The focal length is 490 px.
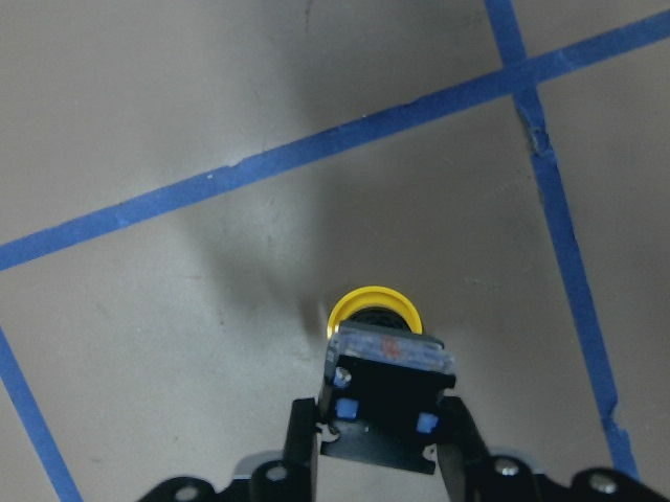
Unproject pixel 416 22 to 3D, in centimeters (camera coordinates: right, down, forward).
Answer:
(3.0, -8.8, 18.6)

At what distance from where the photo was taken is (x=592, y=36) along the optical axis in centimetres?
18.7

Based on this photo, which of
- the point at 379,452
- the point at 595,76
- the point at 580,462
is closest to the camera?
the point at 379,452

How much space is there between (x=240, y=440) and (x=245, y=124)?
13.5 centimetres

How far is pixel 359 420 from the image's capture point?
0.140 m

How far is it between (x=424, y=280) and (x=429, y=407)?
71mm

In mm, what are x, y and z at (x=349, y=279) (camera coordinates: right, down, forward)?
(5, 11, 202)

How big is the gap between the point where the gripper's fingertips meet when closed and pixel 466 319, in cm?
6.7

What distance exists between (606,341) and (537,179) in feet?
0.250

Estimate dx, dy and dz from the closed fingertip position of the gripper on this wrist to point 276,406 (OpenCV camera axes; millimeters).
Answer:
(-39, 9, 50)

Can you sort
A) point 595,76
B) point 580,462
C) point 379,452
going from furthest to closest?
1. point 580,462
2. point 595,76
3. point 379,452

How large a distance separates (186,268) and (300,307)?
0.163 ft

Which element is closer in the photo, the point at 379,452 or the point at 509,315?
the point at 379,452

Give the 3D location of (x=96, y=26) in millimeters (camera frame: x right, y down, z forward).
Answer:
(-92, -87, 185)

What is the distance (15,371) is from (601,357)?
0.823 ft

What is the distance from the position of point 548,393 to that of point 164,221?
0.178m

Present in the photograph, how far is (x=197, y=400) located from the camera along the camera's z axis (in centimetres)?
20.9

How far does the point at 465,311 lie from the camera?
0.668ft

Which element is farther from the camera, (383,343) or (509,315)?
(509,315)

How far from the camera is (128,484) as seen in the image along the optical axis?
0.215 metres

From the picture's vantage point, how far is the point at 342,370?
138mm

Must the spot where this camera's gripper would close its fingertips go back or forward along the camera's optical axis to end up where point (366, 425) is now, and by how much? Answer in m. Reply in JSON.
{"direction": "back", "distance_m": 0.020}

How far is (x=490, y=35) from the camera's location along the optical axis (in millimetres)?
187

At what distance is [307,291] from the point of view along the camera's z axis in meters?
0.202

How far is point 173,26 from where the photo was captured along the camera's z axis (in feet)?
0.609

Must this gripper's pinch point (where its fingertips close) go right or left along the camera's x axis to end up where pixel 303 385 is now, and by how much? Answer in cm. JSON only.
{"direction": "left", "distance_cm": 2.7}
